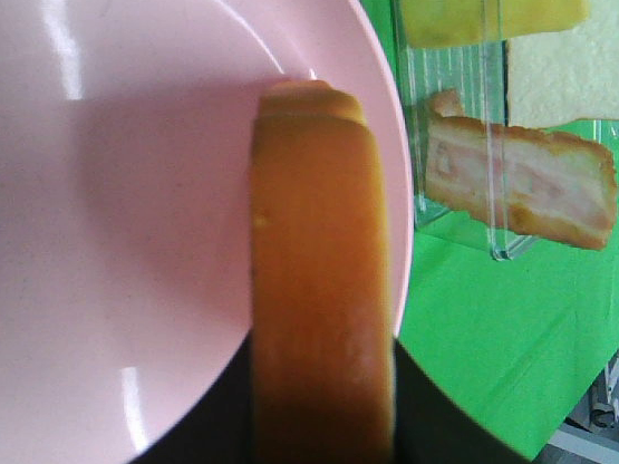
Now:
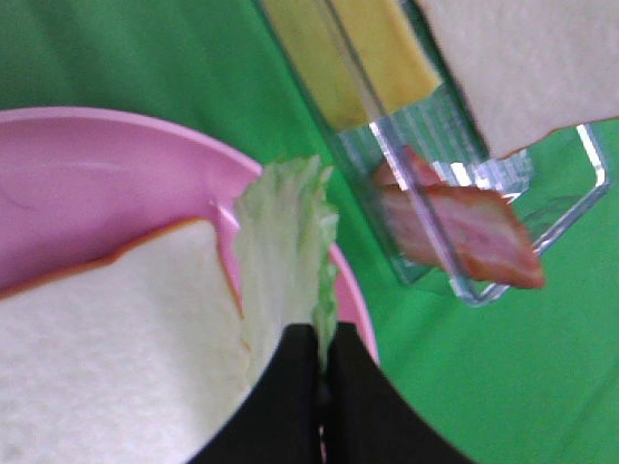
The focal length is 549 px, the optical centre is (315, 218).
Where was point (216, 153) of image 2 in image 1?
[345, 9]
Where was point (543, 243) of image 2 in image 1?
hidden
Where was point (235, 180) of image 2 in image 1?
[346, 49]
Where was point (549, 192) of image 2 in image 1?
hidden
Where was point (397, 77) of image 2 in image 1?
[536, 0]
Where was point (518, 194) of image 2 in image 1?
hidden
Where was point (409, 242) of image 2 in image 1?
[447, 182]
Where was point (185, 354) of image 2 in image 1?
hidden
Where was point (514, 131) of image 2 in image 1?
[543, 108]
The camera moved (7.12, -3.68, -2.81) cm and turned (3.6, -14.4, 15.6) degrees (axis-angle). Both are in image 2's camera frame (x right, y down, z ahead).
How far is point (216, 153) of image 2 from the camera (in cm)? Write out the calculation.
In image 1: (345, 9)
Lens distortion: small
Without the rotation = (345, 9) rotated by (-3.6, 14.4, -15.6) degrees = (430, 22)
Disparity in x = 430 - 216 = 214 px
Pixels from centre = 430 - 315 = 115 px
Depth = (focal length * move right - pixels from centre * move ahead) / disparity = (549 * 7.12 - 115 * (-2.81)) / 214 = (3908.88 - (-323.15)) / 214 = 4232.03 / 214 = 19.8 cm
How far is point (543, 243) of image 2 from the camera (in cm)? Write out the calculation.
In image 1: hidden, so can't triangulate
Depth by eye ≈ 26.7 cm
